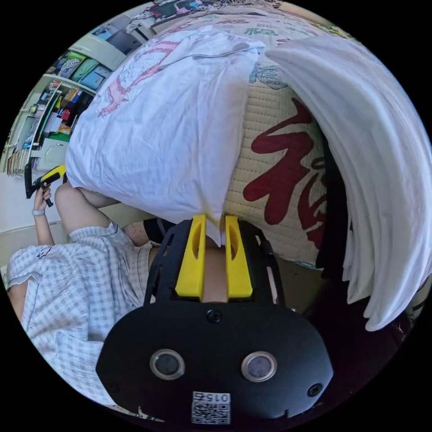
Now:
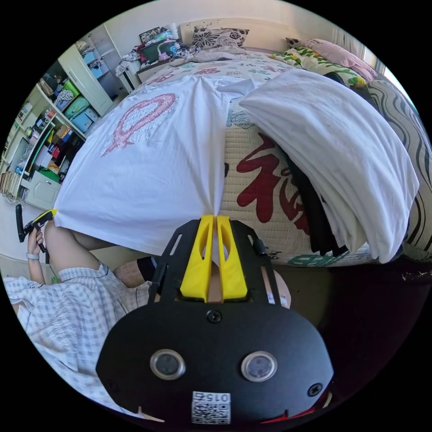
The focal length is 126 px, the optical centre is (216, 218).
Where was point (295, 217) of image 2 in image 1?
[311, 227]
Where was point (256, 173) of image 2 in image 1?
[278, 157]
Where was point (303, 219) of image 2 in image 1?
[319, 231]
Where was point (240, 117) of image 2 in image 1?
[270, 73]
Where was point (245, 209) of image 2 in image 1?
[252, 204]
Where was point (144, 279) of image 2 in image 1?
[148, 239]
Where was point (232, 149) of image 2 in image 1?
[251, 115]
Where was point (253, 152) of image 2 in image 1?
[280, 124]
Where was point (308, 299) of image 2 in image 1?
[303, 283]
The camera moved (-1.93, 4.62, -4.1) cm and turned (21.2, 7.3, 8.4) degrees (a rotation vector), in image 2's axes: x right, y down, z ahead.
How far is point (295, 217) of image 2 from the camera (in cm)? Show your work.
Same point in image 1: (311, 227)
Lens distortion: too large to triangulate
Estimated depth ≈ 17.7 cm
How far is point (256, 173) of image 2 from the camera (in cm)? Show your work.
Same point in image 1: (278, 157)
Lens distortion: too large to triangulate
Estimated depth ≈ 19.1 cm
